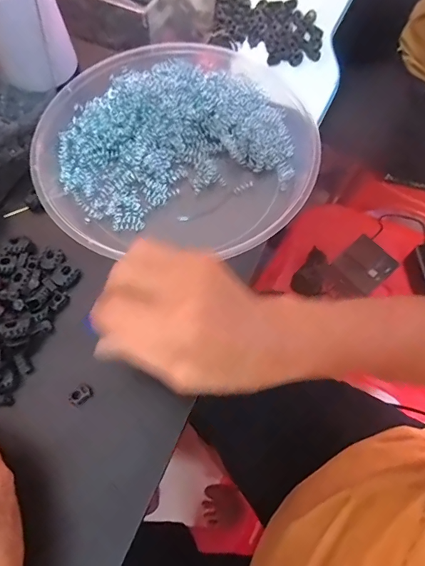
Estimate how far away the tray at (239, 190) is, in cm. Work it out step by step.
Edges: (29, 151), (320, 151)
Actual span ≈ 26.7 cm
Span in pixels = 320 − 29 = 291 px
Focal length ≈ 410 px
Depth = focal length × actual span ÷ span in pixels = 410 × 26.7 ÷ 291 = 37.6 cm
